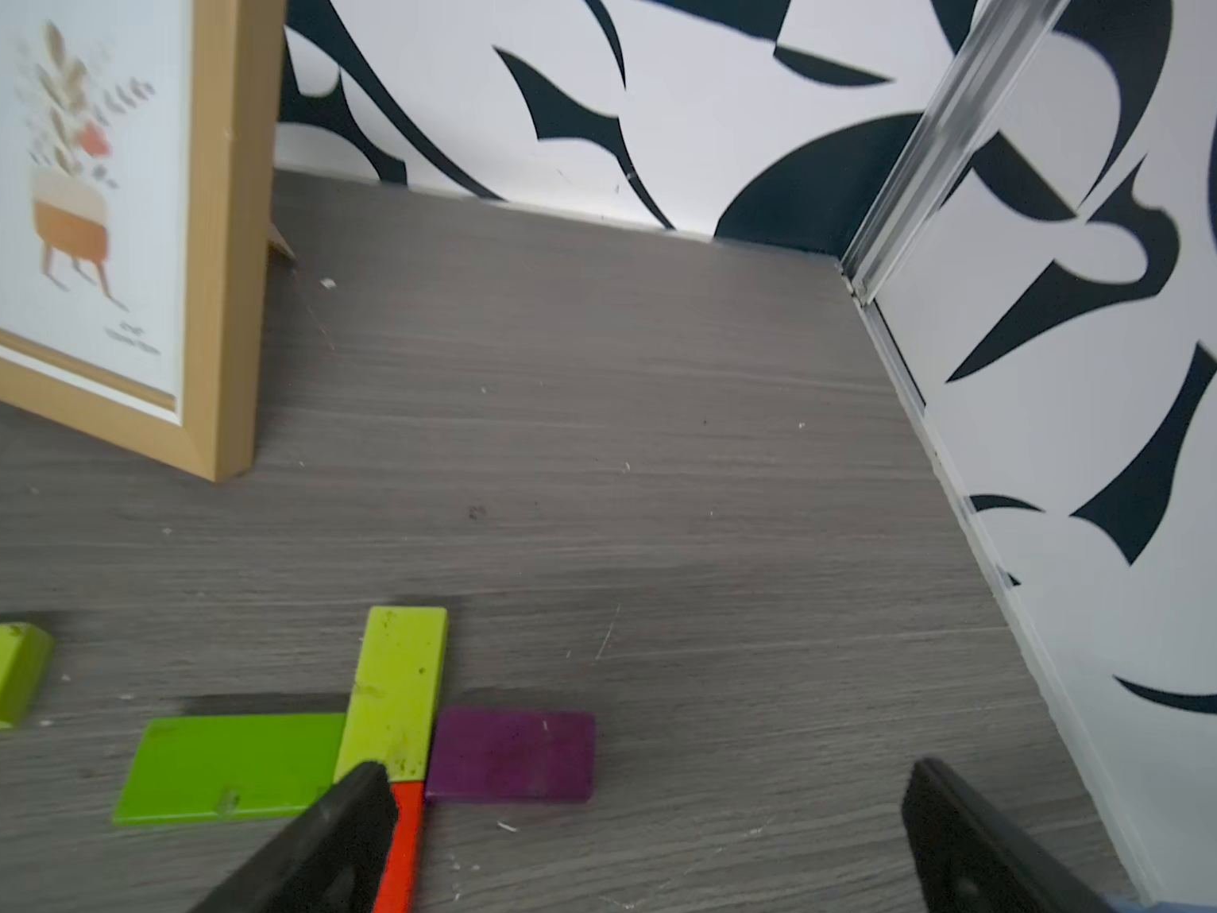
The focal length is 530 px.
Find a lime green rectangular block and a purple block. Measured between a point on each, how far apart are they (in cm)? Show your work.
Lime green rectangular block: at (218, 766), depth ≈ 17.5 cm
Purple block: at (504, 756), depth ≈ 19.8 cm
Difference in the image plane ≈ 8.8 cm
Depth difference = 19.8 - 17.5 = 2.3 cm
Total distance = √(difference in the image plane² + depth difference²) = √(8.8² + 2.3²) = 9.1 cm
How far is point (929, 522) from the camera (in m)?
0.339
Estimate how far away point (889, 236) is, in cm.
46.7
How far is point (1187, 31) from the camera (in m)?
0.287
